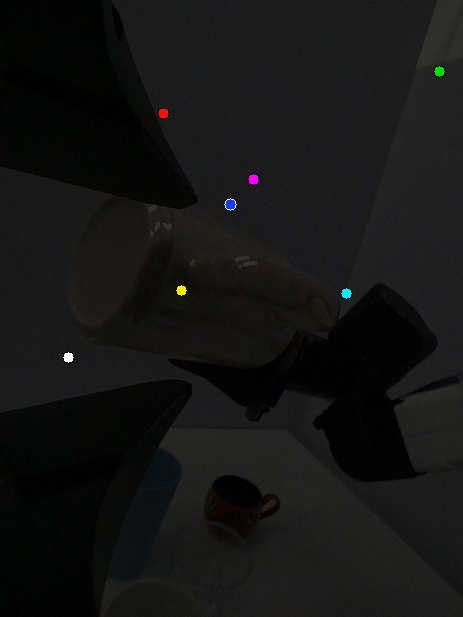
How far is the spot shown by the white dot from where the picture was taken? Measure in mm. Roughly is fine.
656

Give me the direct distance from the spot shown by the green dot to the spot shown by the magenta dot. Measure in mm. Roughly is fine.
445

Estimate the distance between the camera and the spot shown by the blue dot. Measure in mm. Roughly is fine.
710

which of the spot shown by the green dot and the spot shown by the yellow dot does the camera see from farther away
spot shown by the green dot

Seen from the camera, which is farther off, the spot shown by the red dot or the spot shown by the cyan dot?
spot shown by the cyan dot

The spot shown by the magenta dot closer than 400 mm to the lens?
No.

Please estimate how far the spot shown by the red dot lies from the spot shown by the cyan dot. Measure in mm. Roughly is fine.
546

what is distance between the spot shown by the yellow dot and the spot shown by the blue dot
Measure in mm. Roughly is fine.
573

